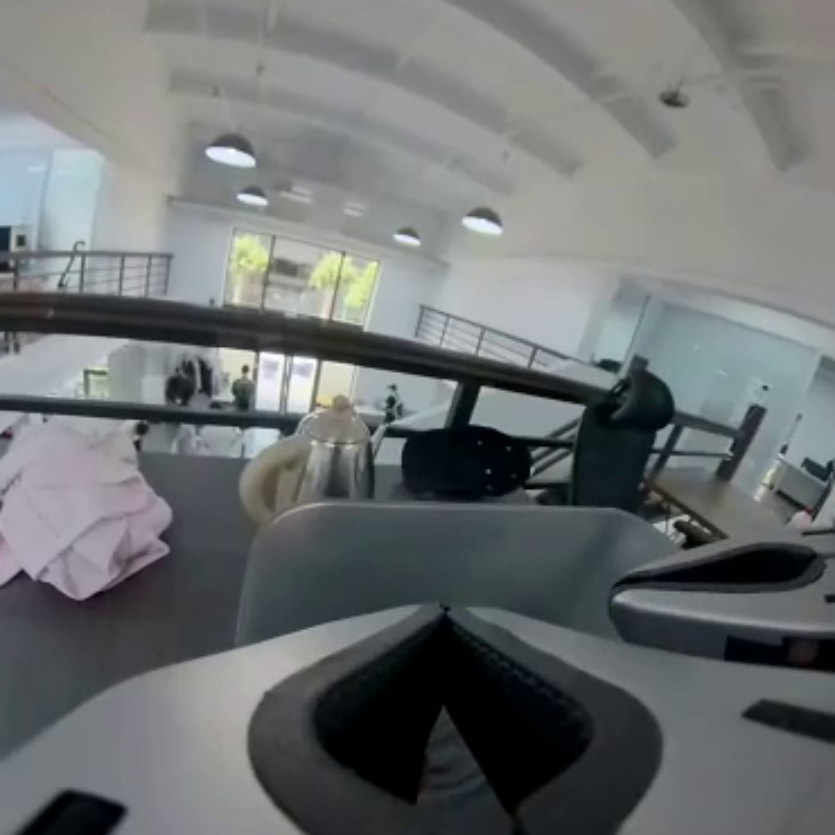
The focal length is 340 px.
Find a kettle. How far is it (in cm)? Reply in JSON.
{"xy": [328, 459], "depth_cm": 43.7}
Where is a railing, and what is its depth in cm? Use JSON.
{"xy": [213, 326], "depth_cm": 57.1}
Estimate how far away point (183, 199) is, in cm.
443.9
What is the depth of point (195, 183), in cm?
426.6
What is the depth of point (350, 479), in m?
0.461
